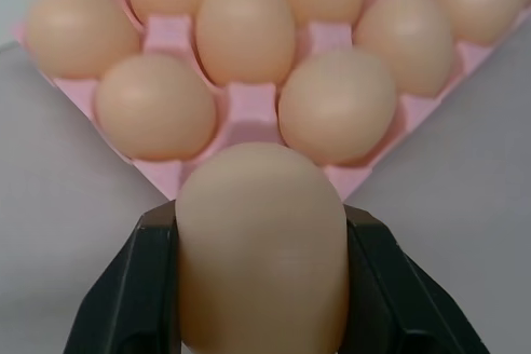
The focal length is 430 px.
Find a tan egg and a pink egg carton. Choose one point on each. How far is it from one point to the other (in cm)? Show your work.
Tan egg: at (157, 114), depth ≈ 13.7 cm
Pink egg carton: at (247, 108), depth ≈ 14.9 cm
Offset across the image ≈ 3.1 cm
Depth offset = 14.9 − 13.7 = 1.2 cm
Straight-line distance = √(offset across the image² + depth offset²) = √(3.1² + 1.2²) = 3.3 cm
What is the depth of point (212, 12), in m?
0.152
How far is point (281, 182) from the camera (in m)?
0.080
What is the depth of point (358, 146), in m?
0.140
